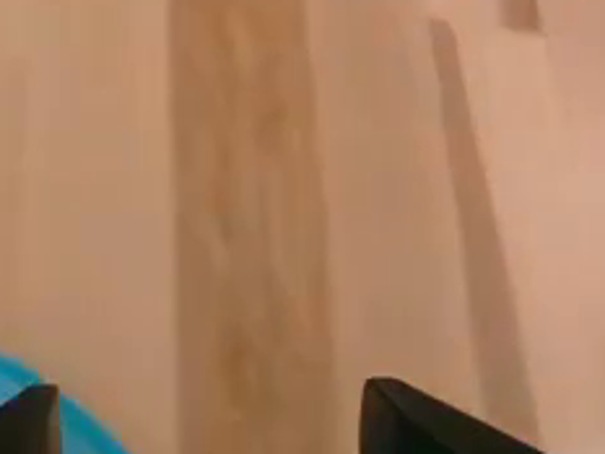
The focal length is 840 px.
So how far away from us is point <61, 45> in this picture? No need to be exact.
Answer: 25 centimetres
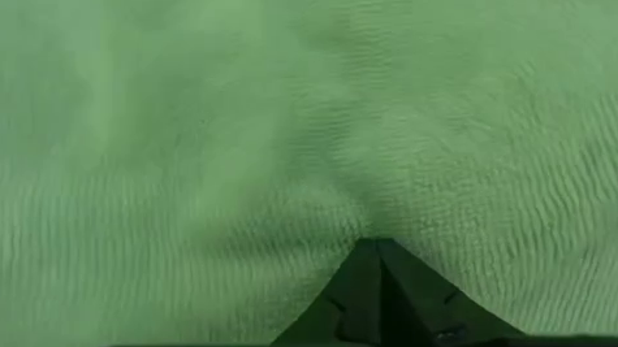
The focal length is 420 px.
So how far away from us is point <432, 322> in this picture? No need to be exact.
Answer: 6 centimetres
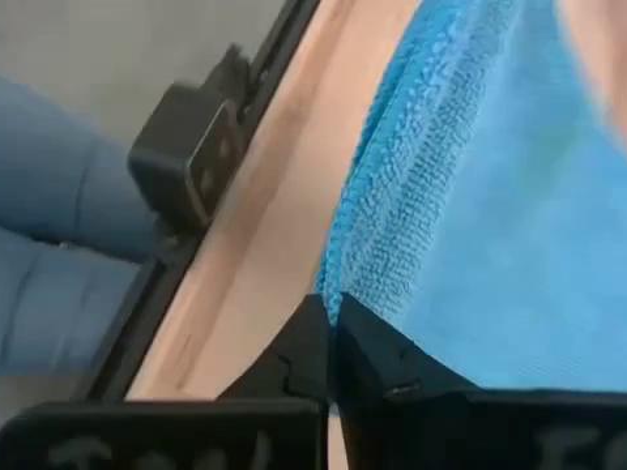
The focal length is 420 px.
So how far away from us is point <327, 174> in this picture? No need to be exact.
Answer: 22 centimetres
